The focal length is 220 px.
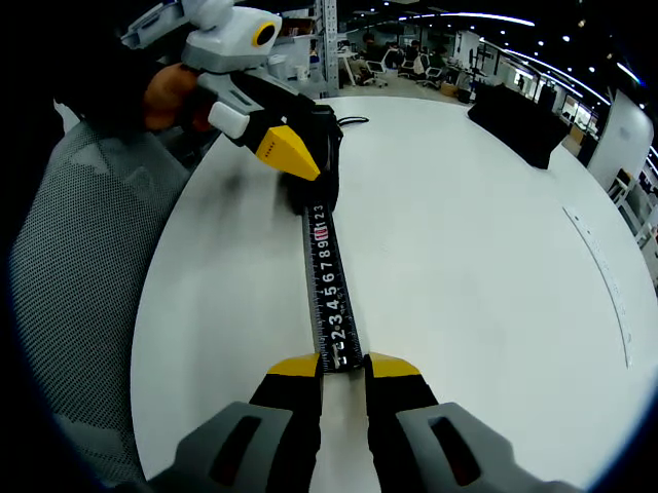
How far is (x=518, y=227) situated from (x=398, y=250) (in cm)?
15.8

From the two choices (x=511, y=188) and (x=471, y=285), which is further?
(x=511, y=188)

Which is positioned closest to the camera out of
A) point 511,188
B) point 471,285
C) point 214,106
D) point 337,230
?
point 214,106

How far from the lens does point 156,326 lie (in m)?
0.135

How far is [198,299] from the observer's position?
151 millimetres

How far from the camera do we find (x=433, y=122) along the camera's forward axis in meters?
0.342

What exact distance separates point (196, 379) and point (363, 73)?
464.2 cm

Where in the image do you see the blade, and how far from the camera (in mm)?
(331, 293), 138 mm

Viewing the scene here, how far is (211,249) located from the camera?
18.1cm

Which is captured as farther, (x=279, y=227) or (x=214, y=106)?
(x=279, y=227)

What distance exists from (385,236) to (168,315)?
7.96 inches

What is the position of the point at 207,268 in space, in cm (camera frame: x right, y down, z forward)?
(-11.4, 1.5, 16.9)

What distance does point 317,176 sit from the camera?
16.6 centimetres

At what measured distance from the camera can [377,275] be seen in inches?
6.27

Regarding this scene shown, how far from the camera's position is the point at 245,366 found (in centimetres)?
12.2

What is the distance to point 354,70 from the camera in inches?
121.84

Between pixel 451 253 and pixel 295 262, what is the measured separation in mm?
130

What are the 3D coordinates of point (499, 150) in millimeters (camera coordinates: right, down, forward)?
(306, -192, 293)
